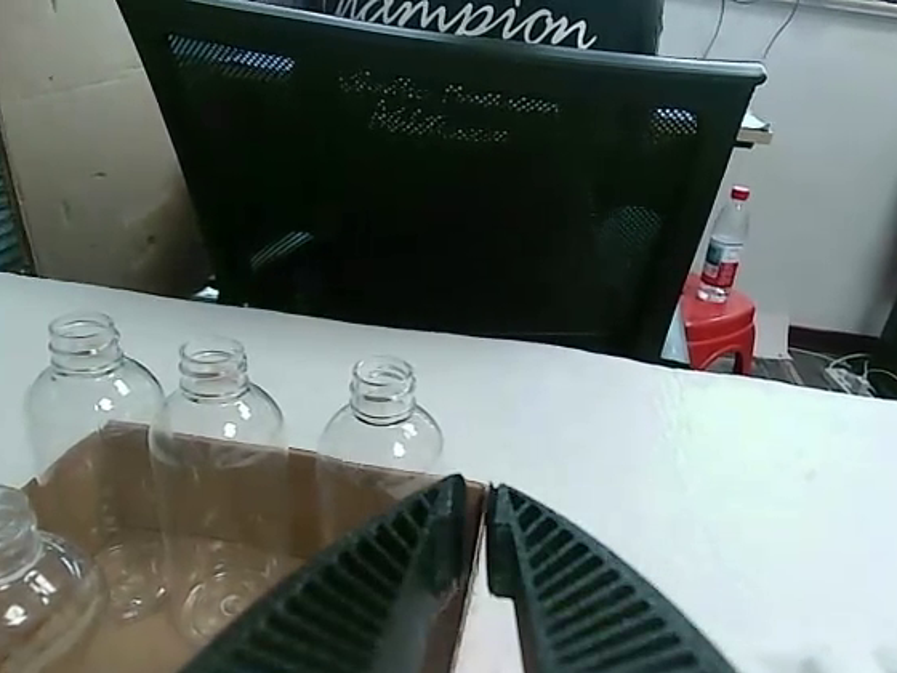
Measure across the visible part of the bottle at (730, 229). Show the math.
True size ≈ 22.1 cm
Endpoints: (710, 300), (743, 186)
Size in the image = √((743 − 710)² + (300 − 186)²) = 119 px
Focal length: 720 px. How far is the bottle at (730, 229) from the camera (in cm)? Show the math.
Distance from the camera = focal length × true size ÷ size in the image = 720 × 22.1 ÷ 119 = 133.7 cm
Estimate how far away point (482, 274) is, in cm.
64.6
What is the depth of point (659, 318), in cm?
66.2
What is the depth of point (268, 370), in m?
0.420
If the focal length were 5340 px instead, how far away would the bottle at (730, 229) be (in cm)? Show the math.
Distance from the camera = focal length × true size ÷ size in the image = 5340 × 22.1 ÷ 119 = 991.7 cm
